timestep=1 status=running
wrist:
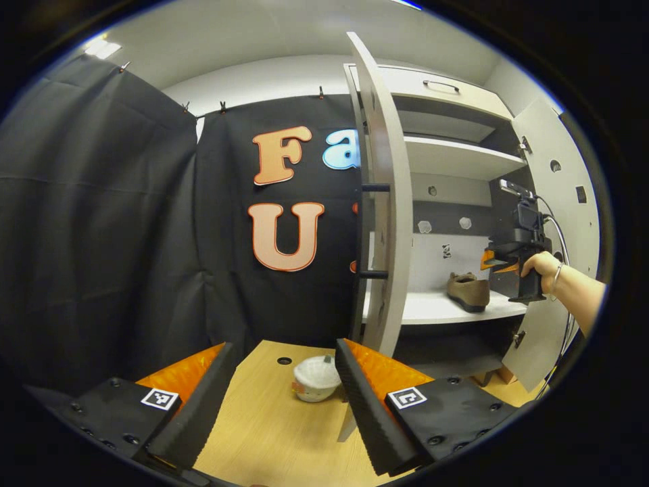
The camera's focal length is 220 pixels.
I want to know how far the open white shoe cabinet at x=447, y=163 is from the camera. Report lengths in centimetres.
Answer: 59.4
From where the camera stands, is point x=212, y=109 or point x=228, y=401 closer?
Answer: point x=228, y=401
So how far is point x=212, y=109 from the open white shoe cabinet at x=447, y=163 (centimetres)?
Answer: 143.4
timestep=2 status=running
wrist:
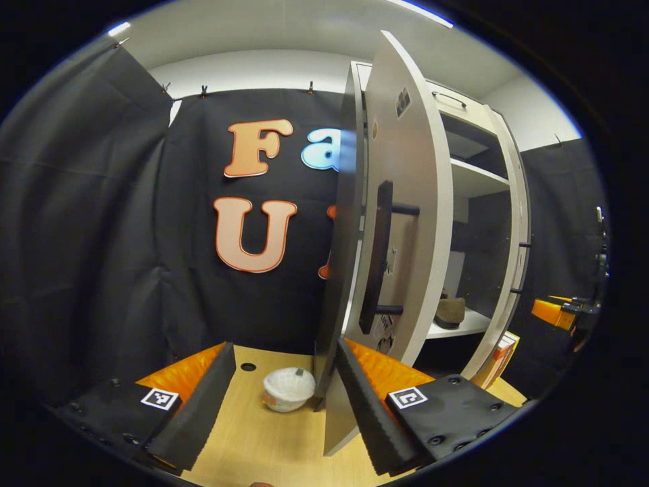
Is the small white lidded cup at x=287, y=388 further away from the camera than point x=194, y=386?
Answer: yes
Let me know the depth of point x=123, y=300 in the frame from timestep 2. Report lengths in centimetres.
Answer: 53.8
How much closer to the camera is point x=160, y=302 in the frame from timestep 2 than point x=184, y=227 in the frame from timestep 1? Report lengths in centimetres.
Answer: 15.4
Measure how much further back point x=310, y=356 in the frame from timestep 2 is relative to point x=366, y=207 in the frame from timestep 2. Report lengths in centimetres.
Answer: 43.5
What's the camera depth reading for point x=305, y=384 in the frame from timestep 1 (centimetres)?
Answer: 52.1
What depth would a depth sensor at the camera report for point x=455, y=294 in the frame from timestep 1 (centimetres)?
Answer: 56.0
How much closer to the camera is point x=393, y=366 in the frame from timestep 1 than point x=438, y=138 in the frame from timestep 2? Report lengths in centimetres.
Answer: 5.5
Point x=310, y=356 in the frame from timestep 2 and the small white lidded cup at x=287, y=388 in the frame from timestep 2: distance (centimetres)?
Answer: 45.4
